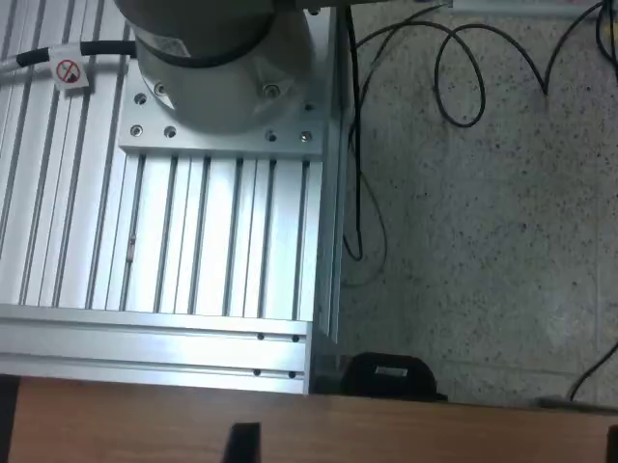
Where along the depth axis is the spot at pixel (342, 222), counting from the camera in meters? ~1.201 m
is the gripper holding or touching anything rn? No, nothing appears to be held or touched by a gripper in this view.
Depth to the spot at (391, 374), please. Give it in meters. ~0.877 m
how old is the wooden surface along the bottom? Can't tell from the photo.
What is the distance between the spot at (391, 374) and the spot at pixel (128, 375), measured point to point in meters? ~0.470 m
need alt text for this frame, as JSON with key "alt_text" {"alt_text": "Top-down view of a grey robot base bolted to a grooved metal platform, next to a speckled floor with black cables and a brown surface along the bottom."}
